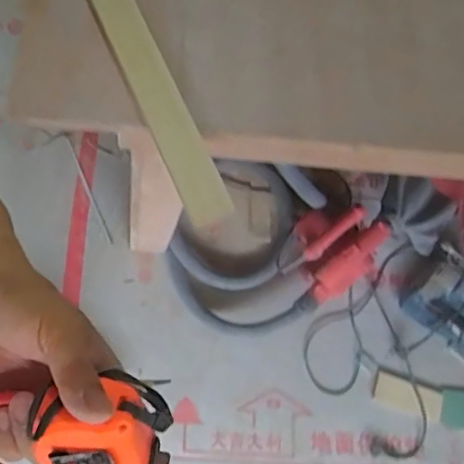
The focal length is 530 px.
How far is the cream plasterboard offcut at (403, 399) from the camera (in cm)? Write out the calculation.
Edges: (374, 385), (442, 408)
Physical size: about 18.0 cm
Size in pixels = sqrt((442 - 374)^2 + (408 - 385)^2) = 72 px
Depth = focal length * physical size / size in pixels = 530 * 18.0 / 72 = 132.5 cm
